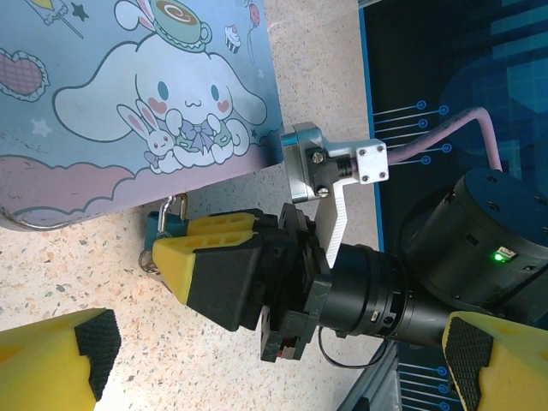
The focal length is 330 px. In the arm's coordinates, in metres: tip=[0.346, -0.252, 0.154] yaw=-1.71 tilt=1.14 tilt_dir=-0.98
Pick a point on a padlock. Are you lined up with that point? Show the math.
Padlock: pixel (165, 224)
Where the gripper would land if lowered straight down: (42, 297)
Offset right in the picture ≈ 0.056 m
Offset up in the picture ≈ 0.042 m
Picture right, in the arm's axes = (cos(yaw), sin(yaw)) = (cos(-1.71), sin(-1.71)) = (-0.139, -0.990)
Picture up, in the arm's axes = (-sin(yaw), cos(yaw)) = (0.990, -0.139)
Move = offset right × picture right + offset up × picture up = 0.056 × (-0.139, -0.990) + 0.042 × (0.990, -0.139) = (0.034, -0.061) m
Goal = tip + move = (0.346, -0.252) + (0.034, -0.061) = (0.380, -0.313) m
Length of the move = √(0.034² + (-0.061)²) = 0.070 m
Lined up (within 0.02 m)? 0.070 ≥ 0.02, so no
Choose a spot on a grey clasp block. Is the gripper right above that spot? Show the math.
Grey clasp block: pixel (301, 163)
Where the gripper would land if lowered straight down: (42, 297)
Offset right in the picture ≈ 0.067 m
Offset up in the picture ≈ 0.070 m
Picture right, in the arm's axes = (cos(yaw), sin(yaw)) = (cos(-1.71), sin(-1.71)) = (-0.139, -0.990)
Picture up, in the arm's axes = (-sin(yaw), cos(yaw)) = (0.990, -0.139)
Move = offset right × picture right + offset up × picture up = 0.067 × (-0.139, -0.990) + 0.070 × (0.990, -0.139) = (0.060, -0.076) m
Goal = tip + move = (0.346, -0.252) + (0.060, -0.076) = (0.406, -0.328) m
Length of the move = √(0.060² + (-0.076)²) = 0.097 m
Lined up (within 0.02 m)? 0.097 ≥ 0.02, so no
